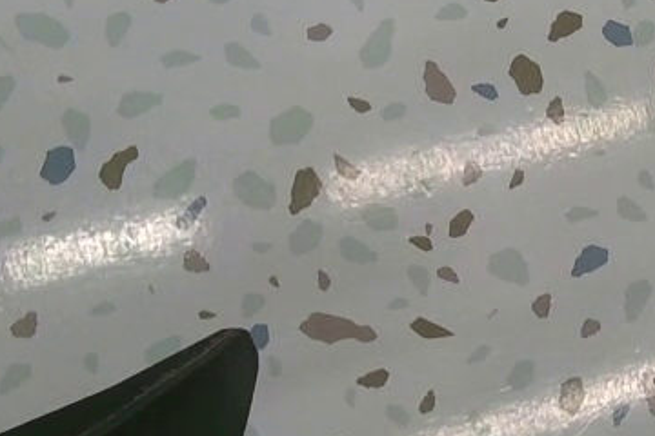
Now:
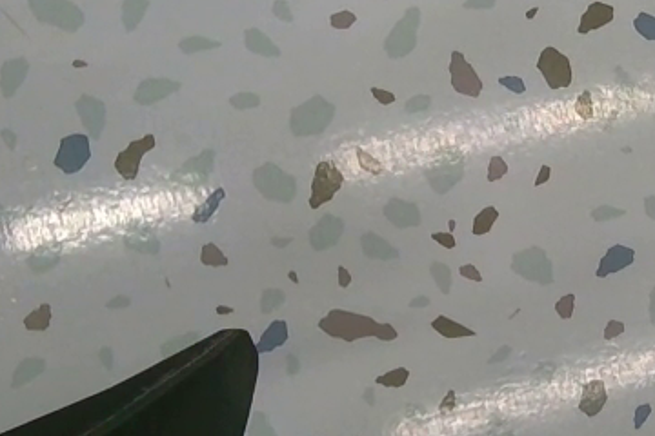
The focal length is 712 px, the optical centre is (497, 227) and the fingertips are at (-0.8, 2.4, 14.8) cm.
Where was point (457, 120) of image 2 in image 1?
[432, 127]
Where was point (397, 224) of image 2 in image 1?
[375, 228]
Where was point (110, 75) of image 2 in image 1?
[94, 89]
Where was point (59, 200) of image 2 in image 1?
[45, 210]
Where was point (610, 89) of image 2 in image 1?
[581, 94]
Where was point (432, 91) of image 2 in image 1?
[407, 99]
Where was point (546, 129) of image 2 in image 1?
[519, 133]
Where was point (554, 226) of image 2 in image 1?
[528, 227]
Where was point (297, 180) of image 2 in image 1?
[277, 188]
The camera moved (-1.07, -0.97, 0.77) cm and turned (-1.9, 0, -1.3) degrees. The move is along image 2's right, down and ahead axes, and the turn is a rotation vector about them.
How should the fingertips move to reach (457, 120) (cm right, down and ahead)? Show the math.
In image 1: (432, 127)
Lens distortion: small
Without the rotation = (432, 127) rotated by (1.9, 0, 1.3) degrees = (434, 101)
Shift in x = 434 - 457 = -23 px
Pixels from centre = 434 - 497 = -63 px
Depth = (focal length * move right - pixels from centre * move ahead) / shift = (712 * (-1.07) - (-63) * 0.77) / (-23) = (-761.84 - (-48.51)) / (-23) = -713.33 / (-23) = 31.0 cm
Right of the camera = (x - centre x) * depth / focal length = (457 - 497) * 31.0 / 712 = -1.7 cm
Down from the camera = (y - centre y) * depth / focal length = (120 - 227) * 31.0 / 712 = -4.7 cm
Offset = (right, down, depth) - fingertips = (-1.7, -4.7, 31.0) - (-0.8, 2.4, 14.8) = (-0.9, -7.1, 16.2) cm
Would the fingertips close on that exact spot? no
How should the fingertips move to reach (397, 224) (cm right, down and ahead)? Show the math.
In image 1: (375, 228)
Lens distortion: small
Without the rotation = (375, 228) rotated by (1.9, 0, 1.3) degrees = (375, 202)
Shift in x = 375 - 397 = -22 px
Pixels from centre = 375 - 497 = -122 px
Depth = (focal length * move right - pixels from centre * move ahead) / shift = (712 * (-1.07) - (-122) * 0.77) / (-22) = (-761.84 - (-93.94)) / (-22) = -667.9 / (-22) = 30.4 cm
Right of the camera = (x - centre x) * depth / focal length = (397 - 497) * 30.4 / 712 = -4.3 cm
Down from the camera = (y - centre y) * depth / focal length = (224 - 227) * 30.4 / 712 = -0.1 cm
Offset = (right, down, depth) - fingertips = (-4.3, -0.1, 30.4) - (-0.8, 2.4, 14.8) = (-3.5, -2.5, 15.6) cm
Would the fingertips close on that exact spot? no
